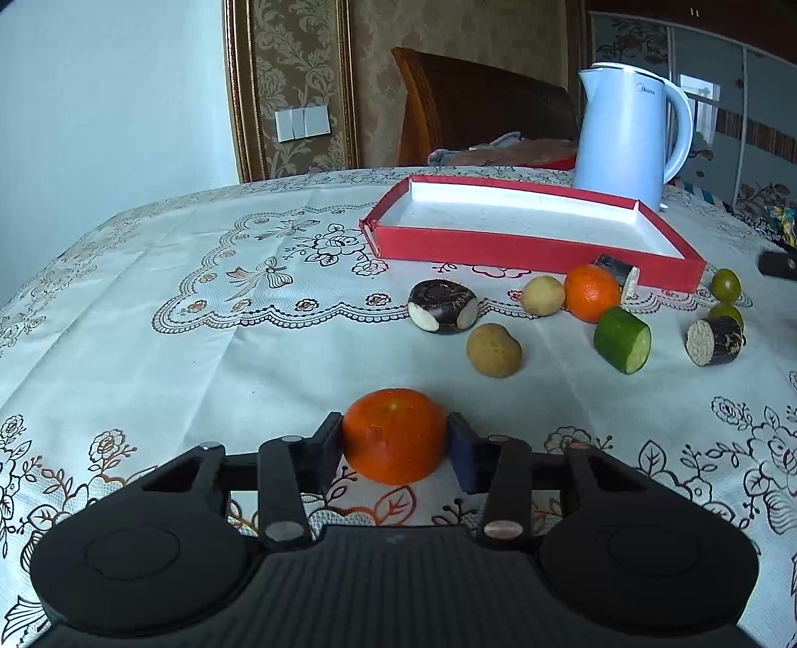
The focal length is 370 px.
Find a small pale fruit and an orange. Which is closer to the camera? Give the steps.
Small pale fruit: at (543, 293), depth ≈ 23.8 cm
Orange: at (394, 430), depth ≈ 13.1 cm
Comparison: 13.1 < 23.8
Closer: orange
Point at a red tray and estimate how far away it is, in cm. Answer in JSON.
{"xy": [416, 208], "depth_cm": 43.9}
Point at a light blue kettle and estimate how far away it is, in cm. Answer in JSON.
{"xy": [621, 154], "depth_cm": 41.2}
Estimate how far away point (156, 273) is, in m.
0.338
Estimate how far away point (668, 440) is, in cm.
14.9
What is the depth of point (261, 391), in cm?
19.6
